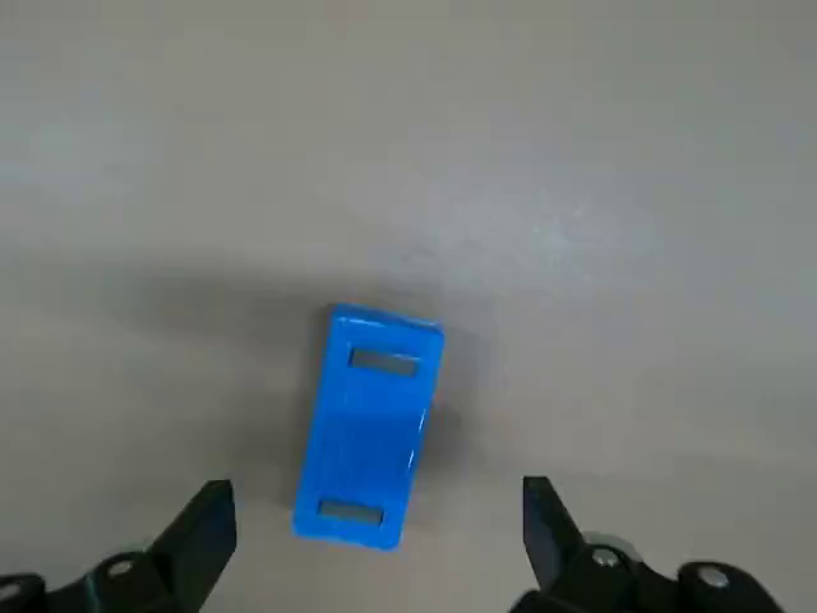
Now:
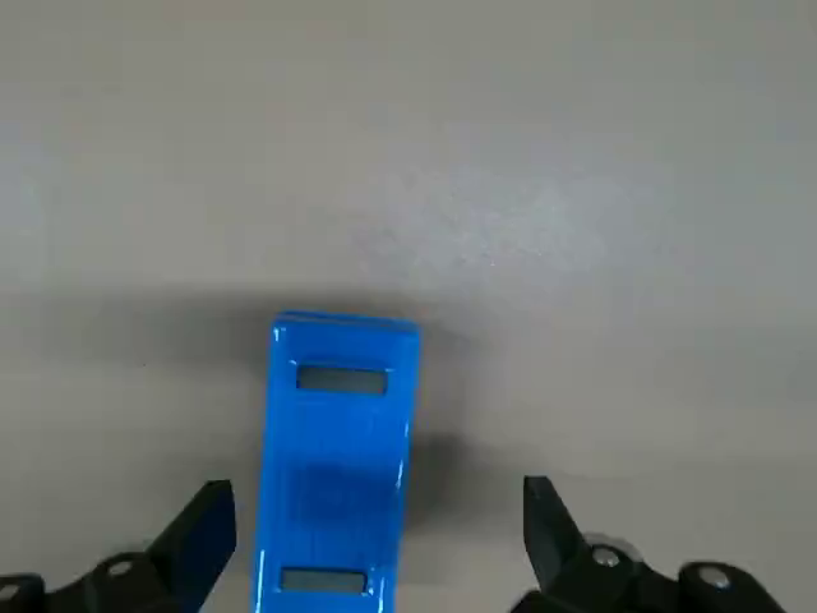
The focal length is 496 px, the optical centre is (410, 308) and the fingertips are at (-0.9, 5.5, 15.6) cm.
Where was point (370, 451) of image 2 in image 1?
[398, 420]
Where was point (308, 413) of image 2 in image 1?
[353, 386]
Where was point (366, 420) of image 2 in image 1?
[397, 396]
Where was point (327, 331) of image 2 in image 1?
[375, 325]
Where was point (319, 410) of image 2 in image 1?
[362, 385]
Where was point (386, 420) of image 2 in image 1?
[412, 399]
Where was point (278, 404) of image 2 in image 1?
[332, 377]
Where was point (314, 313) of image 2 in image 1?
[360, 308]
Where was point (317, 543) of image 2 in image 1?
[348, 486]
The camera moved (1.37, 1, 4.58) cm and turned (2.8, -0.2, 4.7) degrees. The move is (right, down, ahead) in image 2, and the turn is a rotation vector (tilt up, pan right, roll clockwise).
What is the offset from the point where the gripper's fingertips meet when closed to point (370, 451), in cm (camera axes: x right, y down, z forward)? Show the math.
Match in image 1: (398, 420)
Lens distortion: small
Without the rotation = (398, 420) rotated by (-2.8, 0.2, -4.7) degrees = (410, 446)
Parallax in x = 410 − 370 = 40 px
Pixels from centre = 410 − 410 = 0 px
Depth = (focal length × move right − pixels from centre × move ahead) ÷ parallax = (496 × 1.37 − 0 × 4.58) ÷ 40 = (679.52 − 0) ÷ 40 = 679.52 ÷ 40 = 17.0 cm
Right of the camera = (x − centre x) × depth ÷ focal length = (370 − 410) × 17.0 ÷ 496 = -1.4 cm
Down from the camera = (y − centre y) × depth ÷ focal length = (451 − 308) × 17.0 ÷ 496 = 4.9 cm
From the fingertips = (right, down, depth) − fingertips = (-1.4, 4.9, 17.0) − (-0.9, 5.5, 15.6) = (-0.5, -0.6, 1.4) cm
Between the fingers? maybe
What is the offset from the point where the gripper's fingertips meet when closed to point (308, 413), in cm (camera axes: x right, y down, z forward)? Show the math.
Match in image 1: (353, 386)
Lens distortion: small
Without the rotation = (353, 386) rotated by (-2.8, 0.2, -4.7) degrees = (362, 415)
Parallax in x = 362 − 308 = 54 px
Pixels from centre = 362 − 410 = -48 px
Depth = (focal length × move right − pixels from centre × move ahead) ÷ parallax = (496 × 1.37 − (-48) × 4.58) ÷ 54 = (679.52 − (-219.84)) ÷ 54 = 899.36 ÷ 54 = 16.7 cm
Right of the camera = (x − centre x) × depth ÷ focal length = (308 − 410) × 16.7 ÷ 496 = -3.4 cm
Down from the camera = (y − centre y) × depth ÷ focal length = (413 − 308) × 16.7 ÷ 496 = 3.5 cm
From the fingertips = (right, down, depth) − fingertips = (-3.4, 3.5, 16.7) − (-0.9, 5.5, 15.6) = (-2.5, -2.0, 1.1) cm
Between the fingers? no
